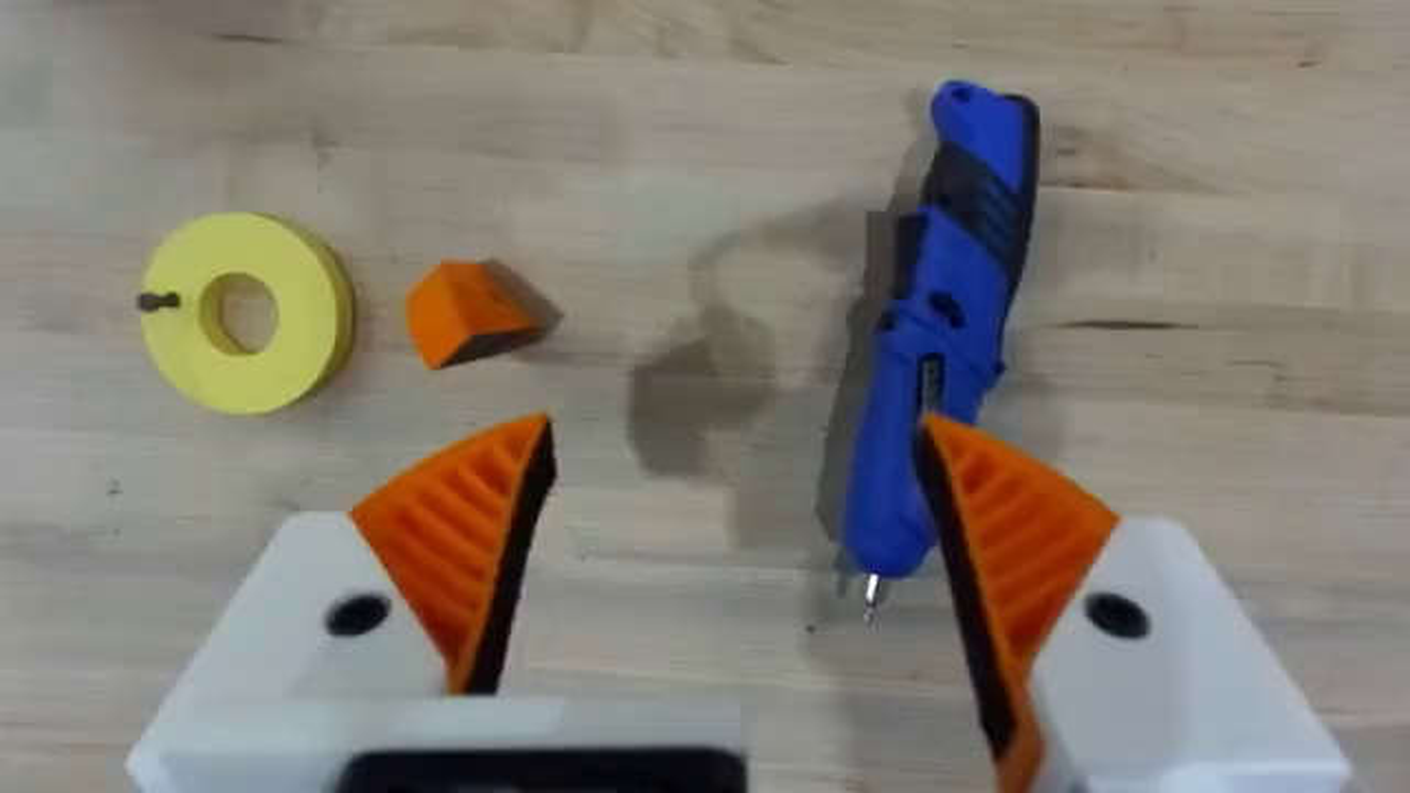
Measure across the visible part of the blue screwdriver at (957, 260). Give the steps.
Physical size ≈ 20.0 cm
Endpoints: (890, 577), (994, 90)
Size in pixels = √((994 - 890)² + (577 - 90)²) = 498 px
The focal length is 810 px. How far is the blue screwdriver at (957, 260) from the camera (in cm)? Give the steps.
Distance = focal length · physical size / size in pixels = 810 · 20.0 / 498 = 32.5 cm
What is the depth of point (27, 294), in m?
0.371
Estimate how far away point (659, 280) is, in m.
0.363
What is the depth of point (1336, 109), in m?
0.345
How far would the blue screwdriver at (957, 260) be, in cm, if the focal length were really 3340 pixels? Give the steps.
Distance = focal length · physical size / size in pixels = 3340 · 20.0 / 498 = 134.1 cm
